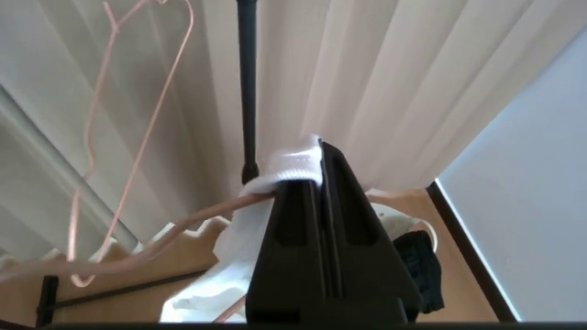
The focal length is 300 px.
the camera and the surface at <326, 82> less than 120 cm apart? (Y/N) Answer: Y.
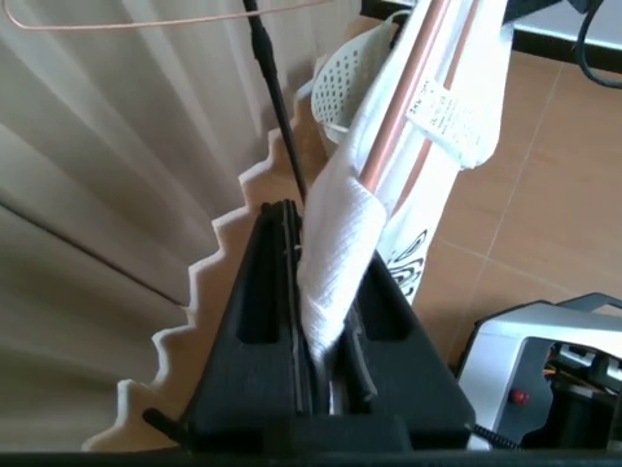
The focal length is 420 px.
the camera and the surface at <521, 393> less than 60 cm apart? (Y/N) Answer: N.
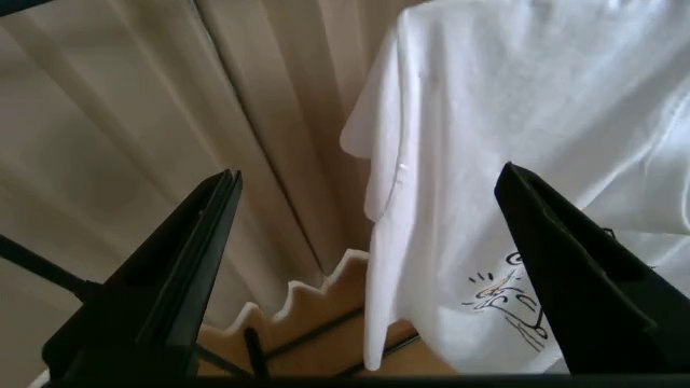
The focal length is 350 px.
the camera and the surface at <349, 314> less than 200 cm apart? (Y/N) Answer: Y.
